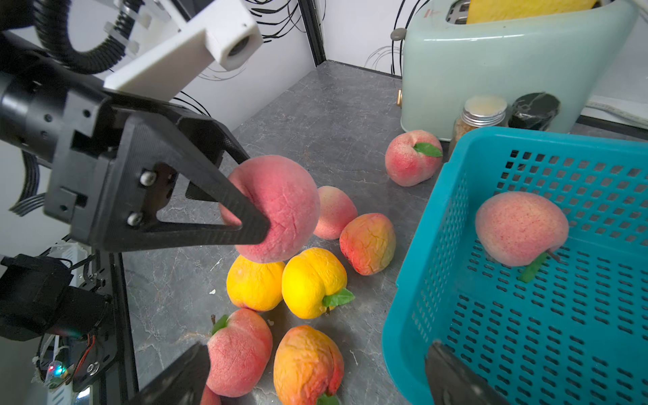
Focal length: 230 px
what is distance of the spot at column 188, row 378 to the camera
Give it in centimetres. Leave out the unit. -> 7.8
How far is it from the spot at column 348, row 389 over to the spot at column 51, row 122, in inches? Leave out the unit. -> 12.2
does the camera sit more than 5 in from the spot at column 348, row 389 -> yes
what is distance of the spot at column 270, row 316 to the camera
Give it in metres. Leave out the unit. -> 0.310
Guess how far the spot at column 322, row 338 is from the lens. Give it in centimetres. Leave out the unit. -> 23.9
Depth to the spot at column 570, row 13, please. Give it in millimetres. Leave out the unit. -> 227
